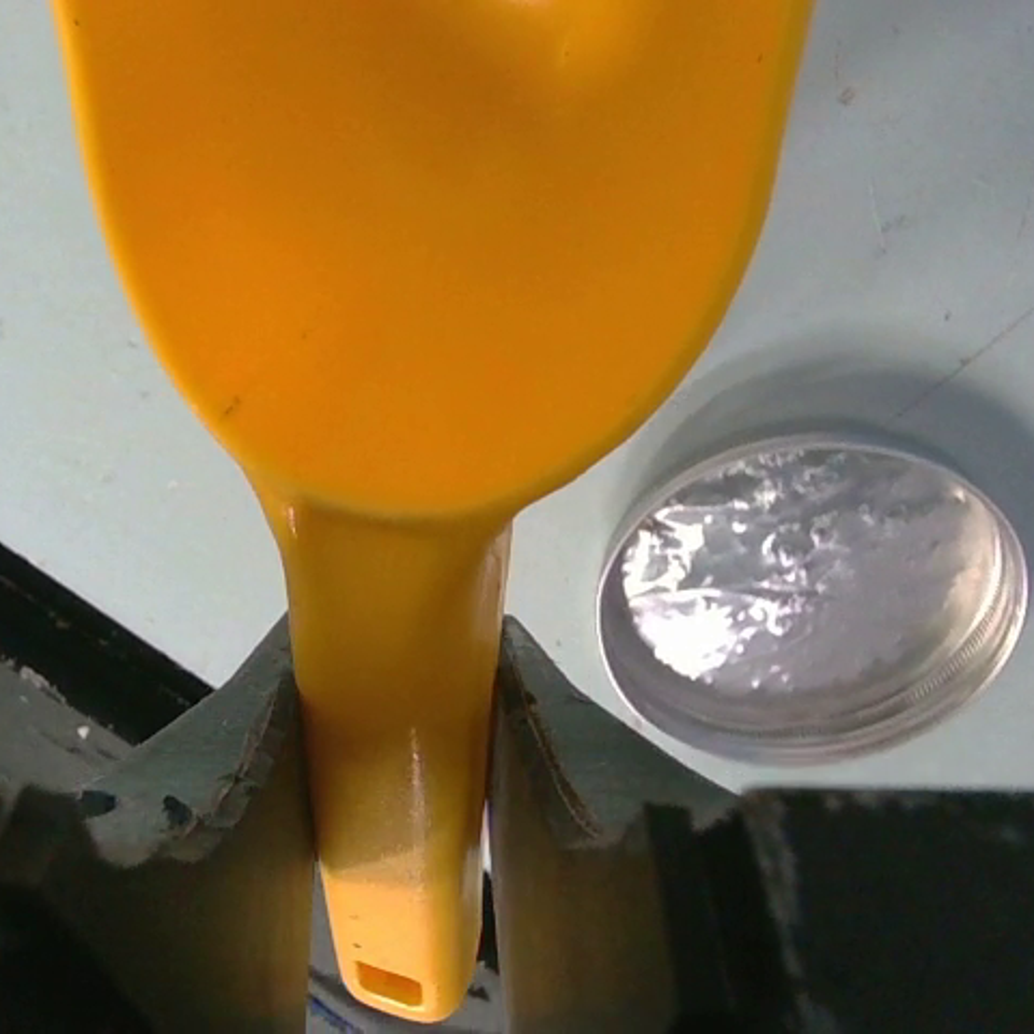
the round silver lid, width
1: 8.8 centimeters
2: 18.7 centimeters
1
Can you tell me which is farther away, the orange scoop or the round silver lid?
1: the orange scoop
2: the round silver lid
2
